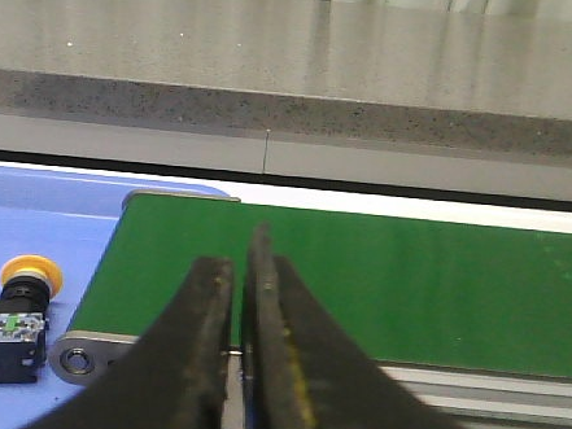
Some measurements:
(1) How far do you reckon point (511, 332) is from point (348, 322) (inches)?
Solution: 3.3 inches.
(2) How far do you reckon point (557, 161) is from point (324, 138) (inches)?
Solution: 8.7 inches.
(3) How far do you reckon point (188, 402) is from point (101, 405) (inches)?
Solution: 0.4 inches.
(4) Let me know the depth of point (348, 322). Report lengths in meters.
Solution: 0.338 meters.
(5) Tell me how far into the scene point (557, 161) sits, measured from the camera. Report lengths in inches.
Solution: 24.6 inches.
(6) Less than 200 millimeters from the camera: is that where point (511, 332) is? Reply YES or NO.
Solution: NO.
